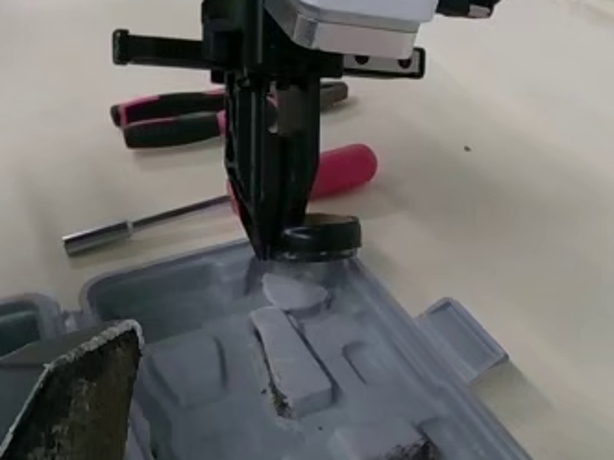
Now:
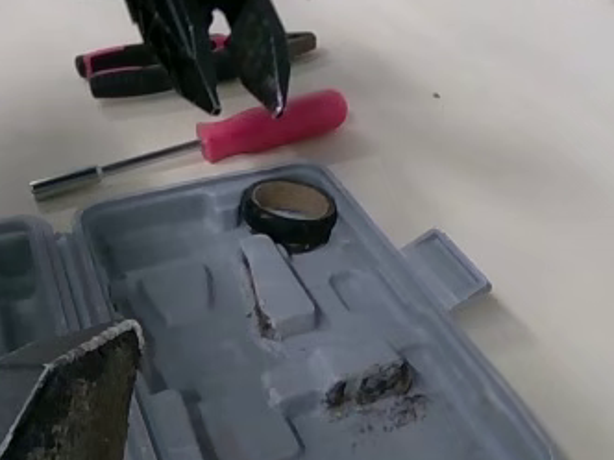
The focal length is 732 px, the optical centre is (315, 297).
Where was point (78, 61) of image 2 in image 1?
[113, 111]
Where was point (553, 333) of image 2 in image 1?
[582, 412]
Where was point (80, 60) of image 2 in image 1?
[115, 109]
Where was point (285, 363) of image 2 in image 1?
[304, 444]
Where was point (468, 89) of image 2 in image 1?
[500, 145]
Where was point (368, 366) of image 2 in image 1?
[390, 448]
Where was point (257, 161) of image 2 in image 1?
hidden
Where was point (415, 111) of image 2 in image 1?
[445, 168]
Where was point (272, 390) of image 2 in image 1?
out of view
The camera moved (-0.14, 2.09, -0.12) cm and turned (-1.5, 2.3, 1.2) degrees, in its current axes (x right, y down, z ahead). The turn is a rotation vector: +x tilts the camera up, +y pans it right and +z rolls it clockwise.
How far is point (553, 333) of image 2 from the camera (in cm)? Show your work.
Match in image 1: (582, 412)
Lens distortion: small
Corrected for the turn = (582, 412) rotated by (1.5, -2.3, -1.2) degrees = (550, 386)
Disparity in y = 386 − 333 = 53 px
Pixels from centre = 386 − 297 = 89 px
Depth = (focal length × move down − pixels from centre × move ahead) ÷ disparity = (732 × 2.09 − 89 × (-0.12)) ÷ 53 = (1529.88 − (-10.68)) ÷ 53 = 1540.56 ÷ 53 = 29.1 cm
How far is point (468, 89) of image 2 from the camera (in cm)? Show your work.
Match in image 1: (500, 145)
Lens distortion: small
Corrected for the turn = (500, 145) rotated by (1.5, -2.3, -1.2) degrees = (467, 123)
Disparity in y = 123 − 89 = 34 px
Pixels from centre = 123 − 297 = -174 px
Depth = (focal length × move down − pixels from centre × move ahead) ÷ disparity = (732 × 2.09 − (-174) × (-0.12)) ÷ 34 = (1529.88 − 20.88) ÷ 34 = 1509 ÷ 34 = 44.4 cm
